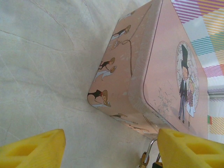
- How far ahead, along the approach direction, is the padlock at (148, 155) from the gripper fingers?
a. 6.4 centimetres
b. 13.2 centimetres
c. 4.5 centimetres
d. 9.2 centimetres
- d
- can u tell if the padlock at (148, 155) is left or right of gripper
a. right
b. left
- a
